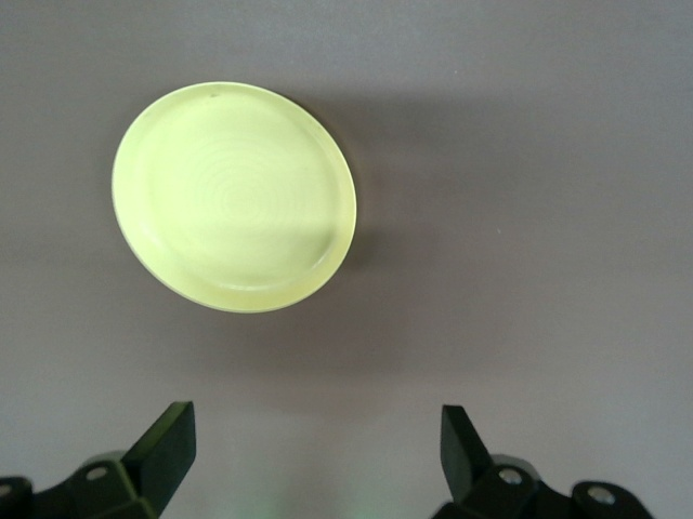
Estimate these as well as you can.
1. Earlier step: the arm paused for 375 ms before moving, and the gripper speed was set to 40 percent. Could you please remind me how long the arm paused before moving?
The arm paused for 375 ms before moving.
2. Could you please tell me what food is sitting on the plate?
There is actually no food on the plate, as it is empty.
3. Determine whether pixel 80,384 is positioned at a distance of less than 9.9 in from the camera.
no
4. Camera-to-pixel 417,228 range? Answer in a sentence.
Pixel 417,228 lies at roughly 13.9 in from the camera.
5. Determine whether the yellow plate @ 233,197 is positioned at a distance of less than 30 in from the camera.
yes
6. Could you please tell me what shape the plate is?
The plate is round.
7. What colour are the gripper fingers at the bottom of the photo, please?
Black
